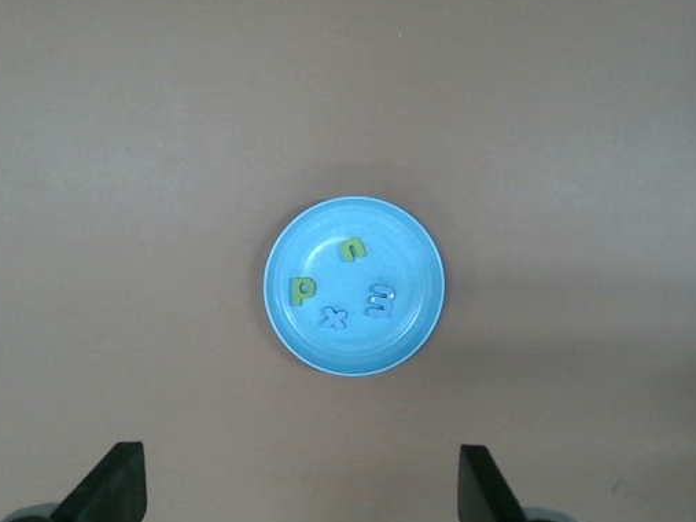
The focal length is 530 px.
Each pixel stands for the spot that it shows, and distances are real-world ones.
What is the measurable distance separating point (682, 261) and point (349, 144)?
1.382 ft

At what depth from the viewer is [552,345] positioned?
2.088 feet

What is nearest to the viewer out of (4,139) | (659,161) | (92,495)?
(92,495)

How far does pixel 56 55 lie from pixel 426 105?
406mm

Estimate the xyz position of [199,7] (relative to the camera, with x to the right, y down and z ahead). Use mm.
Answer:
(-161, -274, 575)

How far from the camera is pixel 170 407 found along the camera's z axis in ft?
1.995

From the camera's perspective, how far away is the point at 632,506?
66.1 cm

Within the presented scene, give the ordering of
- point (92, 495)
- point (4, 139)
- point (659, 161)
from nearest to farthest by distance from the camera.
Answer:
point (92, 495)
point (4, 139)
point (659, 161)

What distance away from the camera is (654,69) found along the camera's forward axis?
61.9 cm

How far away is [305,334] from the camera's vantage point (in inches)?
23.80

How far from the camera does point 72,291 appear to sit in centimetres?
58.9

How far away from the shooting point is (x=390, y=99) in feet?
1.963

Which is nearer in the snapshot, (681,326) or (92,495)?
(92,495)

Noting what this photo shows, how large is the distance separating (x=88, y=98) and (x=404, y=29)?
35.4 centimetres

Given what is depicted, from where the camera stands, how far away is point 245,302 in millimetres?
605

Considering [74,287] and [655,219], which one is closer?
[74,287]

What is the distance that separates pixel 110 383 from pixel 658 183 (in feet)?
2.226

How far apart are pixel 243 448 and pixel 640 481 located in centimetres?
49.2

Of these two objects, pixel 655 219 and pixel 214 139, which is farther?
pixel 655 219

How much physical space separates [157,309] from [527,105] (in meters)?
0.481

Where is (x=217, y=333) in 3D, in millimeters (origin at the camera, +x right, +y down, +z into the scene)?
(-150, 83, 605)

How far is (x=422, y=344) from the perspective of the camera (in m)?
0.592

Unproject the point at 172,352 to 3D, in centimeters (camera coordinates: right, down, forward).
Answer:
(-20.2, 10.5, 60.3)
